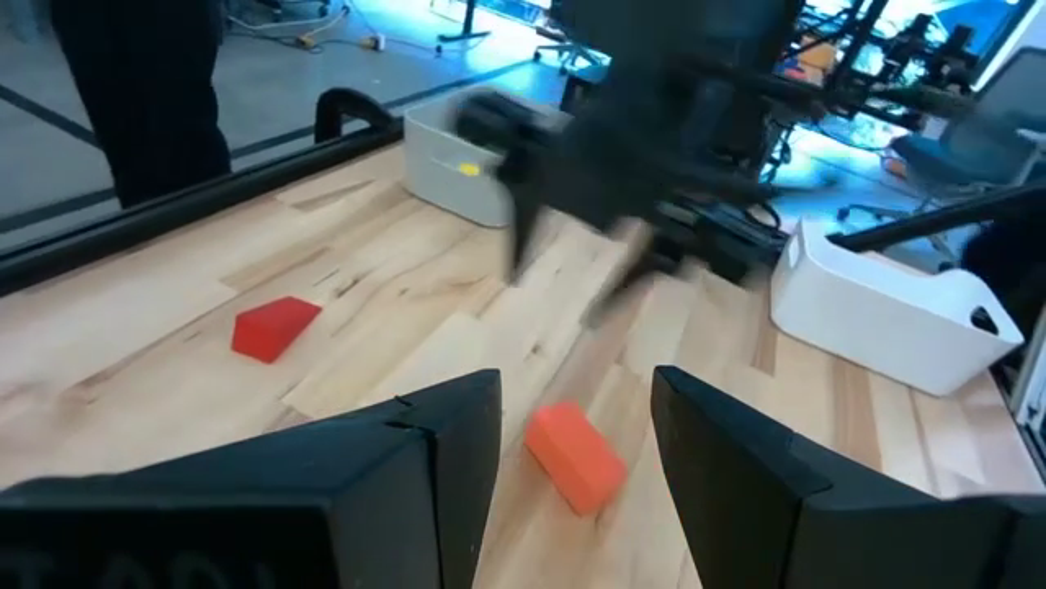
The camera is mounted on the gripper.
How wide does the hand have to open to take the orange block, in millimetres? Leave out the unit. 41
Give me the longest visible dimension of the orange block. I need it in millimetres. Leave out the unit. 69
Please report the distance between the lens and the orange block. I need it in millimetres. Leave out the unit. 311
